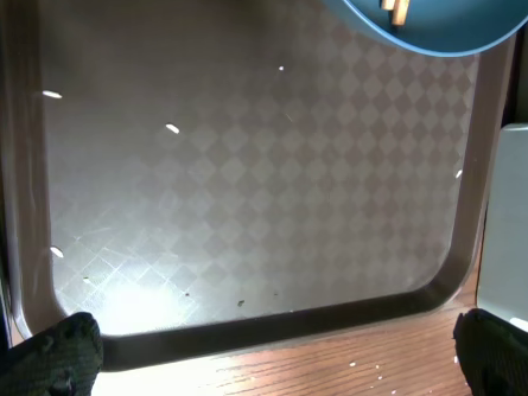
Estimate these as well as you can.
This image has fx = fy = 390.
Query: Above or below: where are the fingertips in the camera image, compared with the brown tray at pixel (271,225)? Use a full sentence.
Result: The fingertips appear below the brown tray at pixel (271,225) in the camera image.
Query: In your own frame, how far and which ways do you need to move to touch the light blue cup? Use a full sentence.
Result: Your fingertips get to the light blue cup if you move the hand 0.116 metres to the right, 0.068 metres up and 0.185 metres forward.
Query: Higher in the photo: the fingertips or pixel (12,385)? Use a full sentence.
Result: In the photo, the fingertips appear higher than pixel (12,385).
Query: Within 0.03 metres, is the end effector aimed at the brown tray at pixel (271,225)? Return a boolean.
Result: false
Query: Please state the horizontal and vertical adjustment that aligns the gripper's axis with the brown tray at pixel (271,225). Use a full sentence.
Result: The sideways and vertical offset from the gripper's axis to the brown tray at pixel (271,225) is 0.002 metres to the left and 0.047 metres down.
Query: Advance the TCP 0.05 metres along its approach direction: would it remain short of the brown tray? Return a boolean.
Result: true
